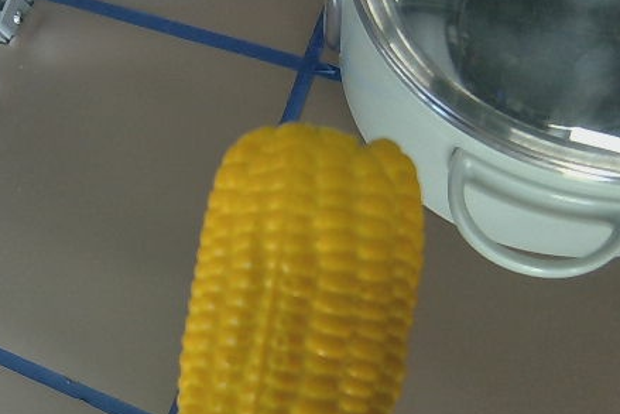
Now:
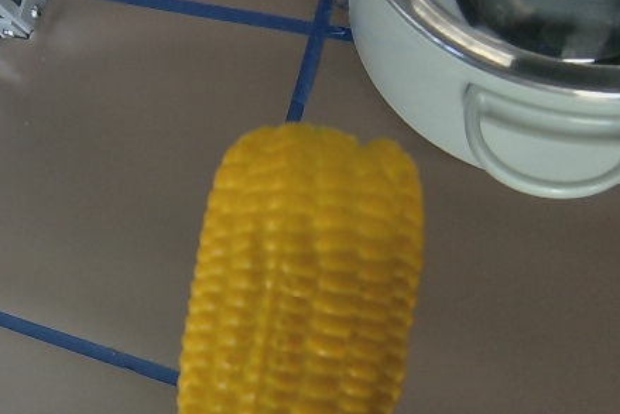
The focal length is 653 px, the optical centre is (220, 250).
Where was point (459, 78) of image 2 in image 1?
[446, 140]
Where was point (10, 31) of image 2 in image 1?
out of view
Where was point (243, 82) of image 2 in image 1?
[226, 112]
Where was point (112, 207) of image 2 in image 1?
[79, 227]
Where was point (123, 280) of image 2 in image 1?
[84, 305]
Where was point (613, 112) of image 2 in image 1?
[600, 194]
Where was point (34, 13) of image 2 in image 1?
[16, 18]
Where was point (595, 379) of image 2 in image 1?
out of view
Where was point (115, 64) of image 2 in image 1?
[95, 79]
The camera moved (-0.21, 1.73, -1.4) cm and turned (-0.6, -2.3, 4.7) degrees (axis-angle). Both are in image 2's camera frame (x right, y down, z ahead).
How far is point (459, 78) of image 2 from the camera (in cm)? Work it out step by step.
Same point in image 1: (446, 140)
Lens distortion: small
Without the rotation = (446, 140) rotated by (0.6, 2.3, -4.7) degrees = (466, 112)
Shift in y = 112 - 78 = 34 px
Pixels from centre = 112 - 250 = -138 px
Depth = (focal length * move down - pixels from centre * move ahead) / shift = (653 * 1.73 - (-138) * (-1.4)) / 34 = (1129.69 - 193.2) / 34 = 936.49 / 34 = 27.5 cm
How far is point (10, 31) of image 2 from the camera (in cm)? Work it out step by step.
Same point in image 1: out of view, so can't triangulate
Depth ~ 48.7 cm
